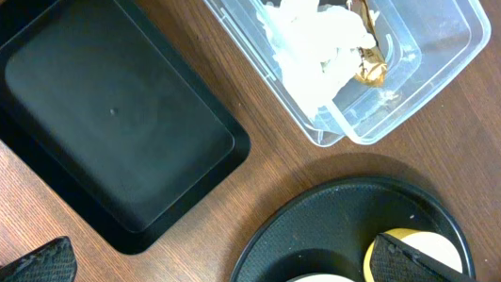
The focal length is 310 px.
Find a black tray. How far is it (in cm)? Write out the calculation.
Position in the image: (67, 72)
Edges: (3, 3), (187, 210)
Size in the image = sqrt((187 - 3)^2 + (210 - 3)^2) = 277 px
Actual size: about 28.1 cm
Depth = focal length * actual size / size in the image = 310 * 28.1 / 277 = 31.4 cm
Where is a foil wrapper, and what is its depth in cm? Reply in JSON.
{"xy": [370, 75], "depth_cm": 36.7}
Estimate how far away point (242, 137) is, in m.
0.364
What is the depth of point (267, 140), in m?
0.381
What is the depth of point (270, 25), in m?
0.283
